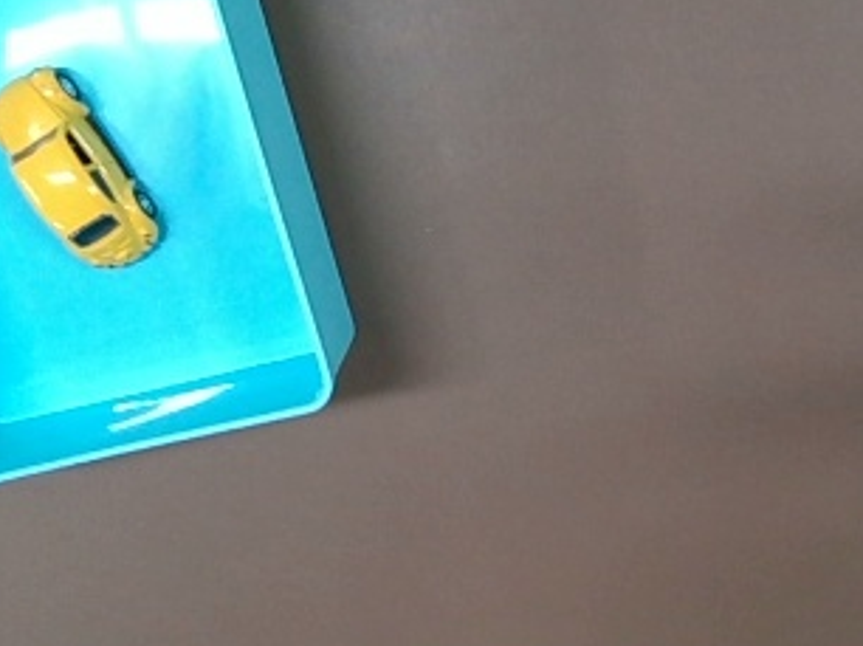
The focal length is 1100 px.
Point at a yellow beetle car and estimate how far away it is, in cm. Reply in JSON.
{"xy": [71, 173], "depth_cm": 55.5}
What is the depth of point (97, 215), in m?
0.562
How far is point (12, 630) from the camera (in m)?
0.660
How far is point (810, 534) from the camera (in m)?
0.637
